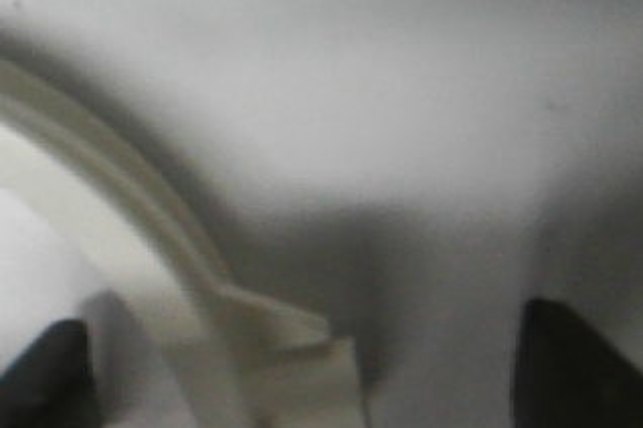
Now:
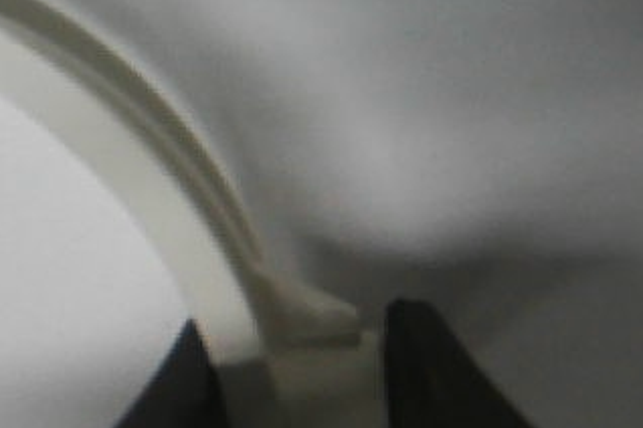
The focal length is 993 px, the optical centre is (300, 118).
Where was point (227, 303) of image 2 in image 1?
moved
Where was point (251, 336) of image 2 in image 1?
moved
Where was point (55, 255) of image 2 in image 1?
out of view
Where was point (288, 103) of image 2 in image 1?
out of view
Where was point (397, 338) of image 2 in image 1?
on the gripper
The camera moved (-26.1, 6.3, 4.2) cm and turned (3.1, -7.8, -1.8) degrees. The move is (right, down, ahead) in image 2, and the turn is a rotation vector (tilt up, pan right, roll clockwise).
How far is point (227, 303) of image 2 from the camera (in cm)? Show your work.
Same point in image 1: it moved, so can't triangulate
Depth by eye ≈ 9.7 cm
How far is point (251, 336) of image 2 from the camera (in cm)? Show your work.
Same point in image 1: it moved, so can't triangulate
Depth by eye ≈ 10.0 cm
